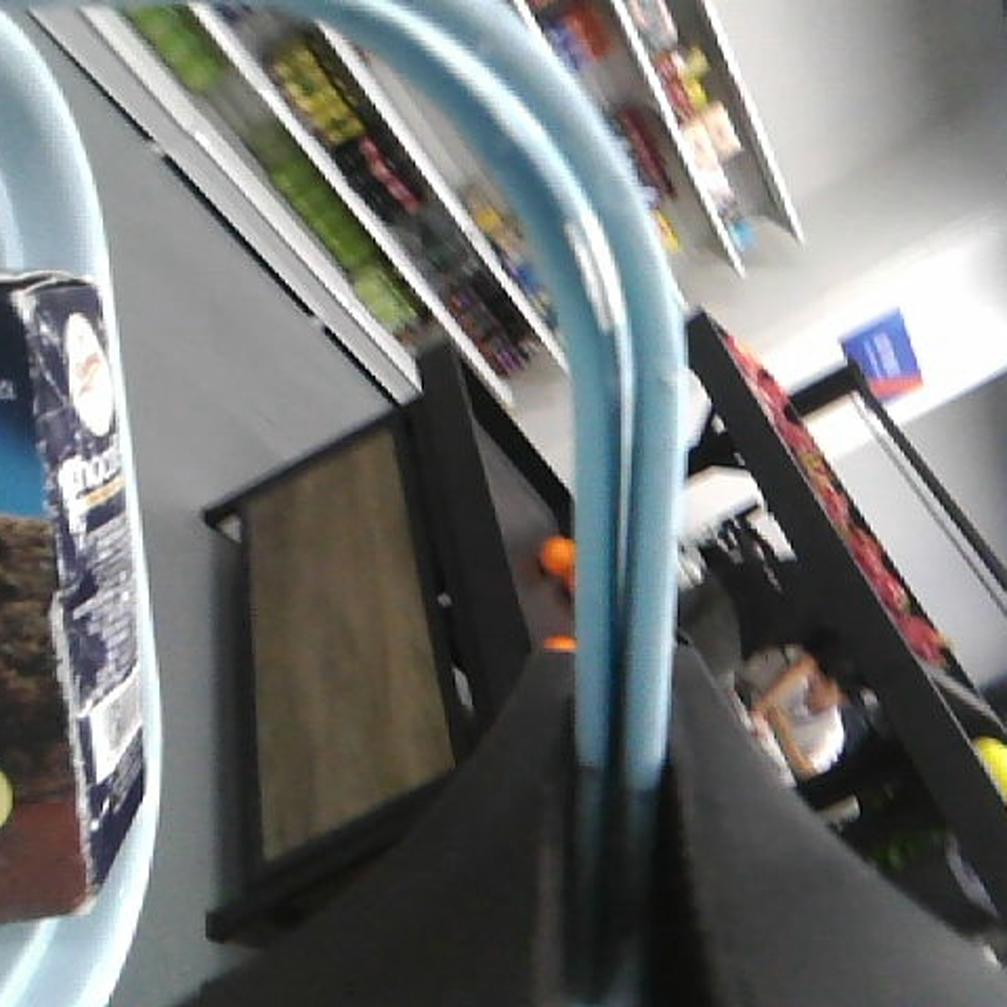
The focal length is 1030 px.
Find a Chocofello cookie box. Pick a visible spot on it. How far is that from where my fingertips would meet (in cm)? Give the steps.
Where the fingertips would meet: at (620, 717), depth ~ 12.0 cm
Chocofello cookie box: at (59, 770), depth ~ 20.0 cm
Forward = object depth - fingertip depth = 20.0 - 12.0 = 8.0 cm
Right of the fingertips ~ -10.7 cm
Down from the fingertips ~ 3.0 cm
Total distance = sqrt(forward**2 + right**2 + down**2) = sqrt(8.0**2 + (-10.7)**2 + 3.0**2) = 13.7 cm
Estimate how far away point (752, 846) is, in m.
0.076
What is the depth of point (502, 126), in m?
0.083
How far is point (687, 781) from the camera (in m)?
0.086
